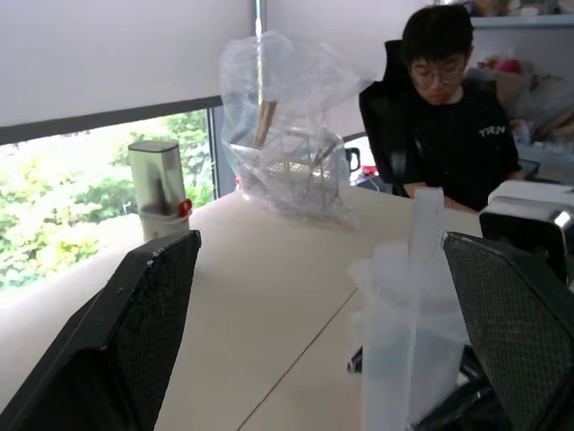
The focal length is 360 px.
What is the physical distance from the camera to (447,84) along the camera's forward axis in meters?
0.905

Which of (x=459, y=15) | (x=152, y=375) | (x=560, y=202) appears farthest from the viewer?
(x=459, y=15)

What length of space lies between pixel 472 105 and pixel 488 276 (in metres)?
1.090

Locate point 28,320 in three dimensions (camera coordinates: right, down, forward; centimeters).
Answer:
(-30.3, 12.1, 40.9)

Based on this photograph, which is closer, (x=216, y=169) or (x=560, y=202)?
(x=560, y=202)

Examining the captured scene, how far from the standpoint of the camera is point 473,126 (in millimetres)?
1003

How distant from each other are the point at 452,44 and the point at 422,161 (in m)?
0.320

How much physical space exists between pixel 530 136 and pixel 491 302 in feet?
5.663

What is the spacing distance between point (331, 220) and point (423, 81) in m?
0.524

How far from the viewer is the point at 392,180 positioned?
3.567ft

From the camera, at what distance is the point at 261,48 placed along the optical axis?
0.555 metres

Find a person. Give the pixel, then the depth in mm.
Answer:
(447, 117), 997 mm

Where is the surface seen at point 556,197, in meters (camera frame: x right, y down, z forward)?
(0.126, -0.009, 0.164)

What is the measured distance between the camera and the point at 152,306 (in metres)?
0.071

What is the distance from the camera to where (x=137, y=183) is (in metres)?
0.451

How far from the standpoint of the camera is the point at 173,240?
0.282 feet

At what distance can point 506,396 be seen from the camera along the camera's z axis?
0.242 ft

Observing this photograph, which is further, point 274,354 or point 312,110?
point 312,110
